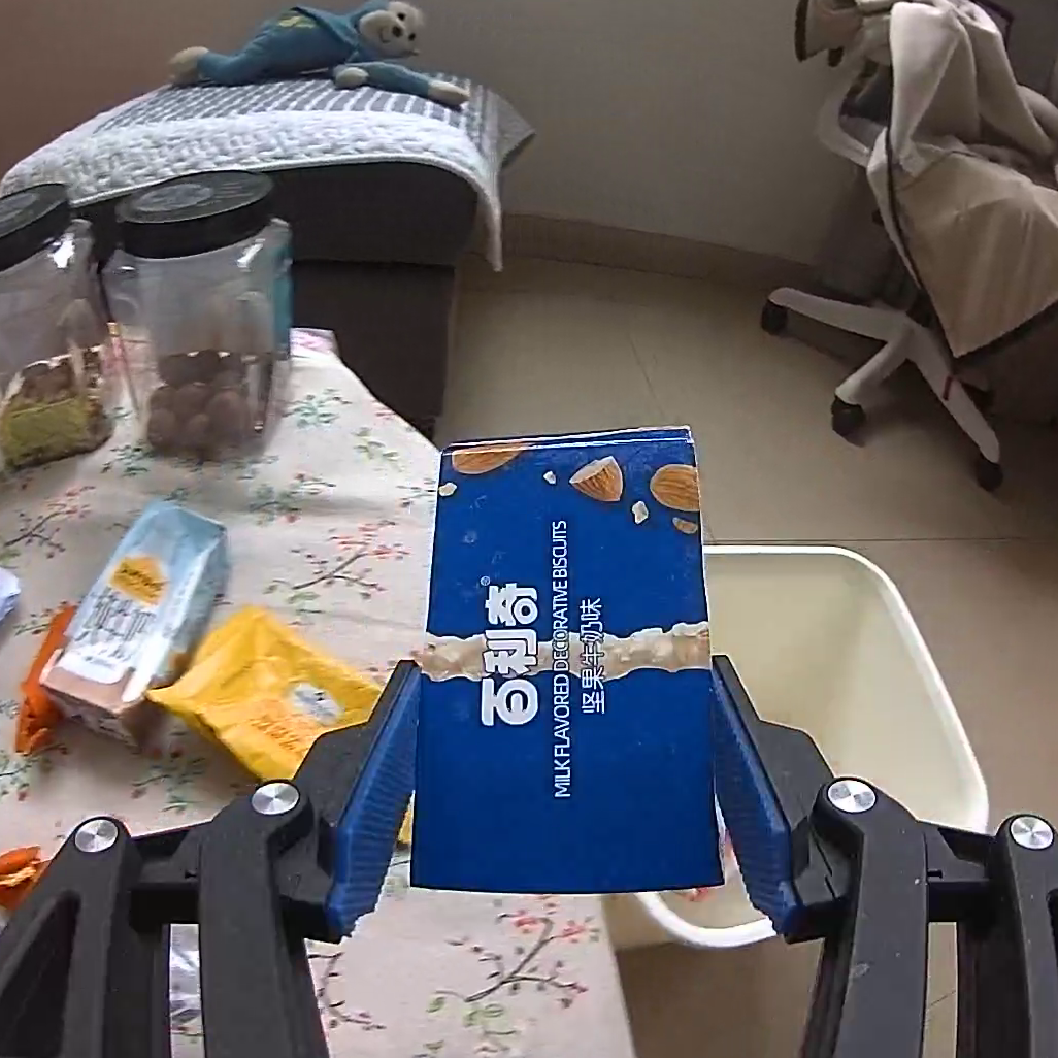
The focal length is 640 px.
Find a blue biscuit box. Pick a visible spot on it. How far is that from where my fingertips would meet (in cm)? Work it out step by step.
Where the fingertips would meet: pixel (562, 686), depth ≈ 13.1 cm
Blue biscuit box: pixel (567, 686), depth ≈ 11.0 cm
Forward = object depth - fingertip depth = 11.0 - 13.1 = -2.1 cm
Right of the fingertips ≈ 0.1 cm
Down from the fingertips ≈ -0.6 cm
Distance = √(forward² + right² + down²) = √((-2.1)² + 0.1² + (-0.6)²) = 2.2 cm
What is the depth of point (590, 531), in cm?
12.1
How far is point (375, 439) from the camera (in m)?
0.41
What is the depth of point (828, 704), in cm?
43.3
